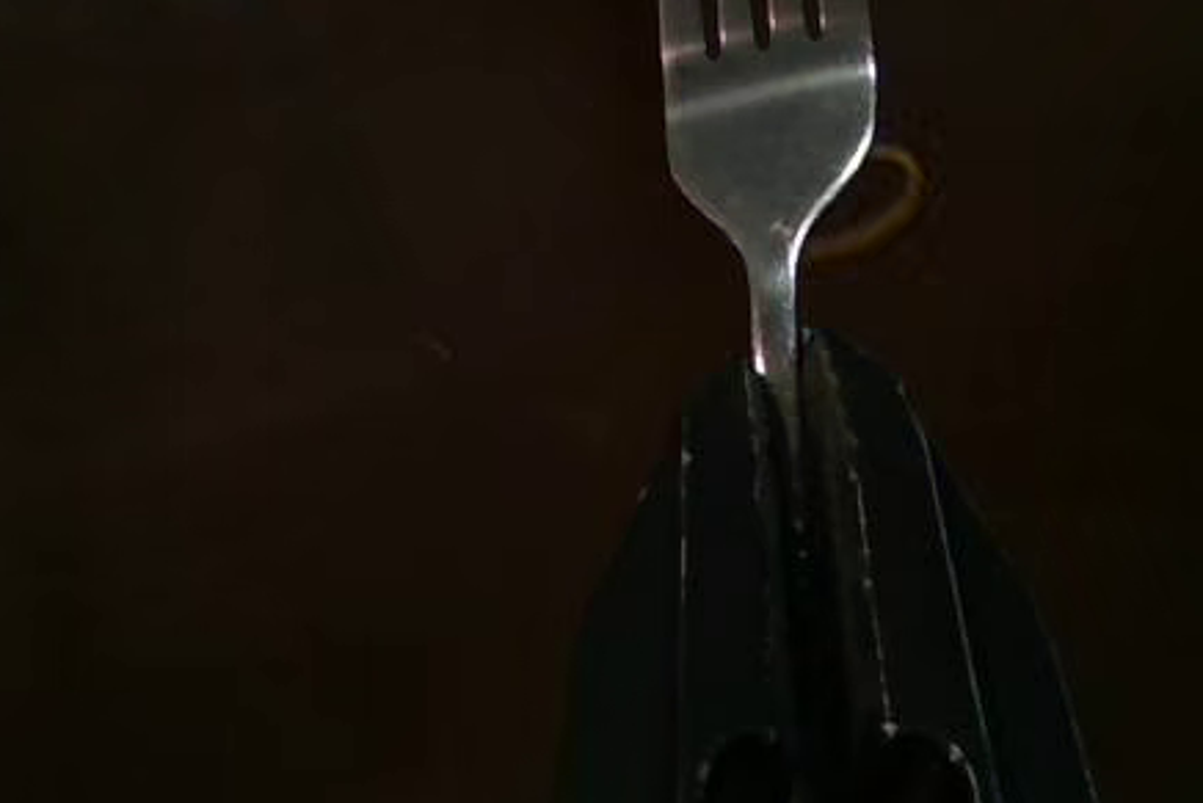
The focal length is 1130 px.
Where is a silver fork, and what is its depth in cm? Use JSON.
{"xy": [771, 108], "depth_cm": 12.0}
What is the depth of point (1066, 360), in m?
0.194
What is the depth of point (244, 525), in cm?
17.9
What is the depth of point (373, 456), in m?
0.188
